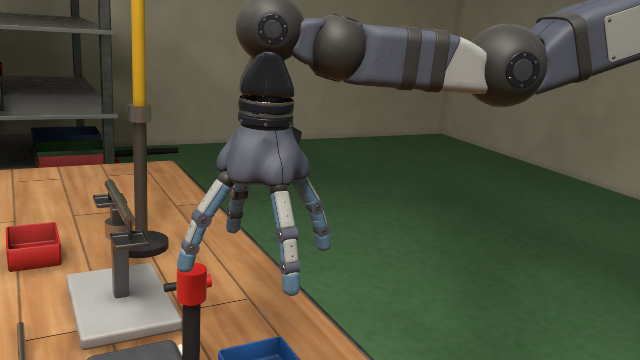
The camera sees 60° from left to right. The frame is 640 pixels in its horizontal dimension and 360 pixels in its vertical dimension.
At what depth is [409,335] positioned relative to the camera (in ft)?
8.168

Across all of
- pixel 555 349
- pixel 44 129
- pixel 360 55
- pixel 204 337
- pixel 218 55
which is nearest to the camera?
pixel 360 55

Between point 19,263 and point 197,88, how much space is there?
4568 millimetres

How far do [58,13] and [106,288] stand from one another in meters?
4.439

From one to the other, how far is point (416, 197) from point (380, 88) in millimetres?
2345

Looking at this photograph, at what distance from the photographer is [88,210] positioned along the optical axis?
132.7 cm

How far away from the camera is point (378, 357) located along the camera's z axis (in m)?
2.309

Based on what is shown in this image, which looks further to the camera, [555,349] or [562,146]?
[562,146]

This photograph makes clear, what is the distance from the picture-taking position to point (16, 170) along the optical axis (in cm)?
157.4

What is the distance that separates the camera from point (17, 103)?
128.42 inches

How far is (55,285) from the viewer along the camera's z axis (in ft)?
3.204

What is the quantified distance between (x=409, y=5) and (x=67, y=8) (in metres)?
3.613

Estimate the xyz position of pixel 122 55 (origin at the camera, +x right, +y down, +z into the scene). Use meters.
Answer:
(-1.791, -1.129, 4.987)

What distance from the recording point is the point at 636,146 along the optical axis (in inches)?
192.78

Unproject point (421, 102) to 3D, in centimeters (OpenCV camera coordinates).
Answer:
(125.7, -96.0, 681.2)

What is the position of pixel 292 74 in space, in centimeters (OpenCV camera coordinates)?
(-29.3, -112.3, 585.7)

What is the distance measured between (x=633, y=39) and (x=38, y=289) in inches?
38.21

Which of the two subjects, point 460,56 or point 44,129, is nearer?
point 460,56

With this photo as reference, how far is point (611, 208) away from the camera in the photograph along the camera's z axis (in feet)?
15.060

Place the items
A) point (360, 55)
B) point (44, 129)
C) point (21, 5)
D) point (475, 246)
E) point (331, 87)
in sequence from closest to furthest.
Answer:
point (360, 55), point (475, 246), point (44, 129), point (21, 5), point (331, 87)

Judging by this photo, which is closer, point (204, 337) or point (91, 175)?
point (204, 337)

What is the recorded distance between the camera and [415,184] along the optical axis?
189.07 inches

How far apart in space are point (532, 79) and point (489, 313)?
2.366 m
